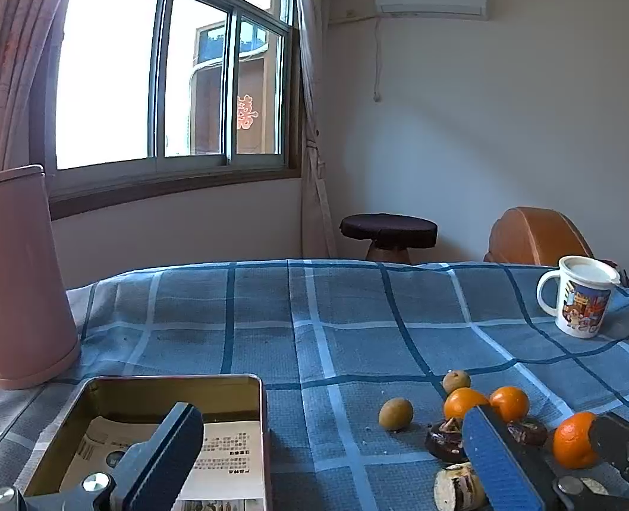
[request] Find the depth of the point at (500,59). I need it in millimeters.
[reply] 2062
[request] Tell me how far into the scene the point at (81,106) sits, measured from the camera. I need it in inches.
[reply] 41.8
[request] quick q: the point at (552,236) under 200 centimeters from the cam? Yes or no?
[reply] Yes.
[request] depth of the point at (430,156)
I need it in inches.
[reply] 96.8
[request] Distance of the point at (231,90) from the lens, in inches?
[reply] 70.9
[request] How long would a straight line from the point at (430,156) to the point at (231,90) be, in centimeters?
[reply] 143.3
